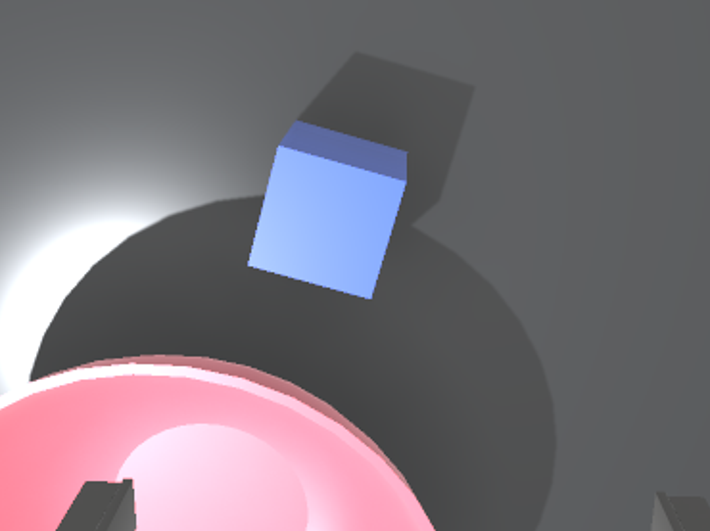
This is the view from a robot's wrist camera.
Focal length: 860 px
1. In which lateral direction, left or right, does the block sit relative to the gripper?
Hmm, left.
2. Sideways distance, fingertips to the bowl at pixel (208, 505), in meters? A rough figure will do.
Probably 0.06 m to the left.
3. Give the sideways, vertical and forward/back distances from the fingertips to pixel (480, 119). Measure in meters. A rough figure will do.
I'd say 0.02 m to the right, 0.04 m up and 0.13 m forward.
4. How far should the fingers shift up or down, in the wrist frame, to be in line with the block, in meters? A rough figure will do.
Should be 0.02 m up.
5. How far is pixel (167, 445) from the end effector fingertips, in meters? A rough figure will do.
About 0.17 m straight-line.
